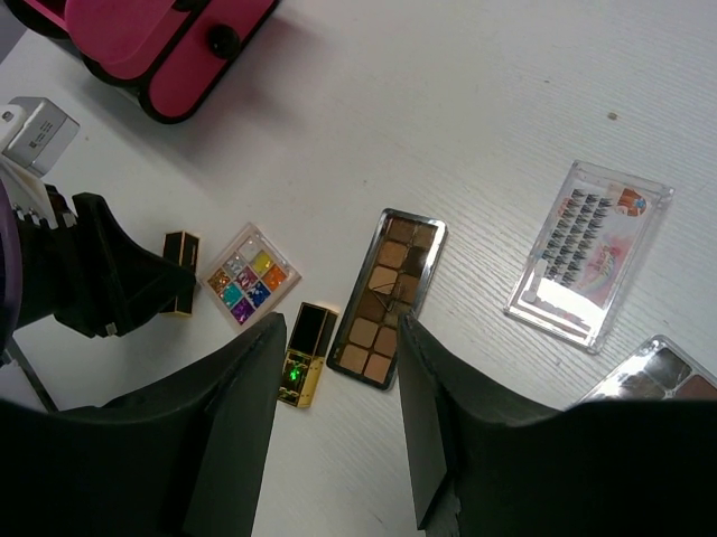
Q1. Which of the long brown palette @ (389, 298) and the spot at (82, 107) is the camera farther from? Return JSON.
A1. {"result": "spot at (82, 107)"}

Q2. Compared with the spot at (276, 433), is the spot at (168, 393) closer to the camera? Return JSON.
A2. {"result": true}

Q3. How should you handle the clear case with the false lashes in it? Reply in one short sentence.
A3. Grip it gently by its edges so the clear plastic doesn't crack.

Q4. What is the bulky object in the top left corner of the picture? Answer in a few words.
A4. A pink and black case

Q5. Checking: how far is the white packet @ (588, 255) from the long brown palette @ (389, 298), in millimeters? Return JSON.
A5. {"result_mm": 139}

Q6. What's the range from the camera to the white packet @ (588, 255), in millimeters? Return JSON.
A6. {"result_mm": 292}

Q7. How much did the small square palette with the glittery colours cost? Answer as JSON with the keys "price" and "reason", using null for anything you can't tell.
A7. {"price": null, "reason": "I can't tell the price from the photo"}

